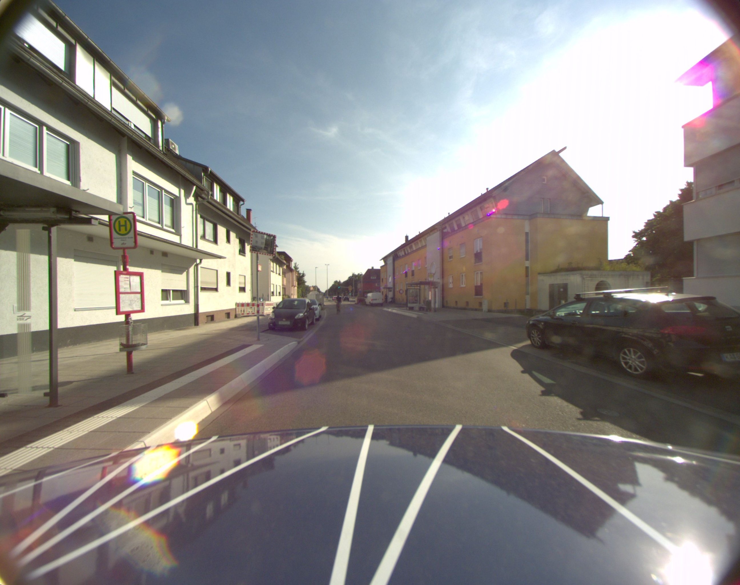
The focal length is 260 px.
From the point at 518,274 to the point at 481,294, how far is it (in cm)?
315

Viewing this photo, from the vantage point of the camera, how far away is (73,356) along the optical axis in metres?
6.43

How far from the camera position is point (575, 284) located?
17.3 m

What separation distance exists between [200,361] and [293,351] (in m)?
2.53

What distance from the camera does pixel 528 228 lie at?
20.8m

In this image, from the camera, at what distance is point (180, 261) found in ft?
37.0

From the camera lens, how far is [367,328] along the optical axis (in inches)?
517

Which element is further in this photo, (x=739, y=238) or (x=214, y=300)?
(x=214, y=300)

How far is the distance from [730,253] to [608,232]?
15772 mm

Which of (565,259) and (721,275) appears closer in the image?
(721,275)

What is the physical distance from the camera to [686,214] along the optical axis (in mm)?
9436

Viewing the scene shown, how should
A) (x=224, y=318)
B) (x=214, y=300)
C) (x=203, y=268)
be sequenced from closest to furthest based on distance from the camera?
(x=203, y=268), (x=214, y=300), (x=224, y=318)

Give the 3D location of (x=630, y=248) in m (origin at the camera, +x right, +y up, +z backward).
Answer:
(28.35, 5.08, -28.44)

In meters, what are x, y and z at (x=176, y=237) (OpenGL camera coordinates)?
(-8.05, 2.38, -10.73)

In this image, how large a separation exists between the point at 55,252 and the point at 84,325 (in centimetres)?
201

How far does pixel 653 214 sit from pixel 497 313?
23.3m

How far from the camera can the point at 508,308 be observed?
20.6m

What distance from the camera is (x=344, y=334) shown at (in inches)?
449

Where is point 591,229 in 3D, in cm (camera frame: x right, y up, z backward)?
(1782, 535, -2107)

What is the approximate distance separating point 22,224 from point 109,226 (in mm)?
733

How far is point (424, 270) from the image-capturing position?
1317 inches

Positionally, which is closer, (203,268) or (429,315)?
(203,268)

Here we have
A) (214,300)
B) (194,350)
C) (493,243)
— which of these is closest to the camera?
(194,350)
